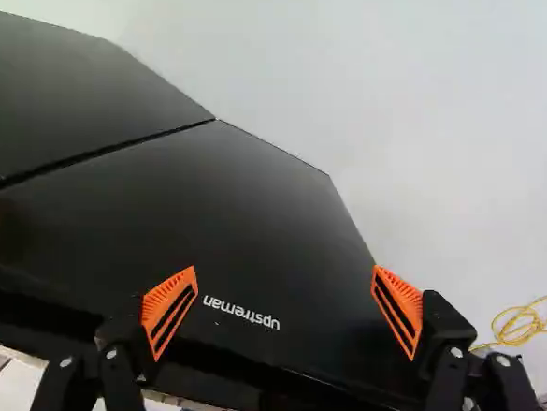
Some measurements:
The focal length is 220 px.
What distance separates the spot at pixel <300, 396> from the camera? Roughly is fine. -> 15 centimetres
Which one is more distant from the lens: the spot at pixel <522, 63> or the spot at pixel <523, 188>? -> the spot at pixel <523, 188>
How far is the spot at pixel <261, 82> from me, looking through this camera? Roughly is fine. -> 79 centimetres
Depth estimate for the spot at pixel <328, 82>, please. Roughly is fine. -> 77 centimetres
